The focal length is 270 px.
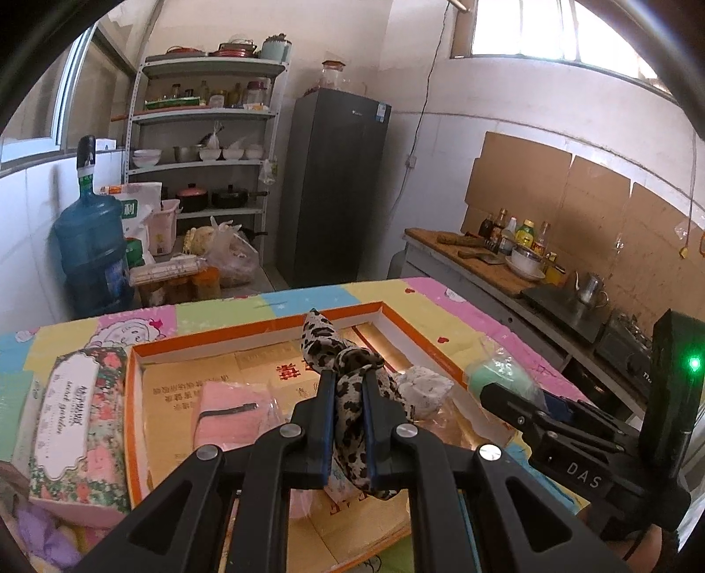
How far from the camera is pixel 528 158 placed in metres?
0.995

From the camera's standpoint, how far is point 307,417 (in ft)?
0.276

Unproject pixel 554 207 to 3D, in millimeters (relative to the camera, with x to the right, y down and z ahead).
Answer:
(978, -479, 951)

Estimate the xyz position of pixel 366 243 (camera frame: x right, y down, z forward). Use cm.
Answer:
(14.4, -55.8, 227.6)

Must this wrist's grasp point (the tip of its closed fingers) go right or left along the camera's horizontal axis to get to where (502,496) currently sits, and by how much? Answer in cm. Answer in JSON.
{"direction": "right", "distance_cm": 3.6}

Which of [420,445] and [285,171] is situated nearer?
[420,445]

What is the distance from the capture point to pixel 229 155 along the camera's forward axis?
55.45 inches

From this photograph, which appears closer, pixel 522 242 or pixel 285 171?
pixel 522 242

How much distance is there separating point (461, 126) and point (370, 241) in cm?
121.1

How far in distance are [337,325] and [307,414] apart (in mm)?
235

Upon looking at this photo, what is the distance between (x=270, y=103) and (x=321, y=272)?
53.88 inches

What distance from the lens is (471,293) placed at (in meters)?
0.902

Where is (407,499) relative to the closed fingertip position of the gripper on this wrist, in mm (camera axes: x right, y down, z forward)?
(43, 106, 30)

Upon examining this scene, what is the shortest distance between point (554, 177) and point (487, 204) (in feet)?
1.443

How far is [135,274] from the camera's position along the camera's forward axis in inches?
25.81

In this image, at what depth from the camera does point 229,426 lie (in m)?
0.136

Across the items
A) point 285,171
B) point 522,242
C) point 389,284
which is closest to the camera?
point 389,284

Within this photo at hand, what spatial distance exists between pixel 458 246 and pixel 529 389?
1.044 meters

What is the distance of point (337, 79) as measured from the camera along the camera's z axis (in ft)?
4.825

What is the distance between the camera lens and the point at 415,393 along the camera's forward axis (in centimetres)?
17.4

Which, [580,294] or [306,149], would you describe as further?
[306,149]

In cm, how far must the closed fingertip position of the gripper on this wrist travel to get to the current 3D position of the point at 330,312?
18.3

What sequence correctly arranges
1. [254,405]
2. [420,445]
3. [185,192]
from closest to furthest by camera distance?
1. [420,445]
2. [254,405]
3. [185,192]

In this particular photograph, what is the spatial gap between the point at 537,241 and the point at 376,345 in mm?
1221

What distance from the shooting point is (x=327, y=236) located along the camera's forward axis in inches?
73.88

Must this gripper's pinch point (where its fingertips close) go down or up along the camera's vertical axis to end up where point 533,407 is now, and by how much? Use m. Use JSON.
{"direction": "down", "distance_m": 0.024}

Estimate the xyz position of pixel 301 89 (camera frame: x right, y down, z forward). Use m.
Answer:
(-0.375, -1.691, 1.564)
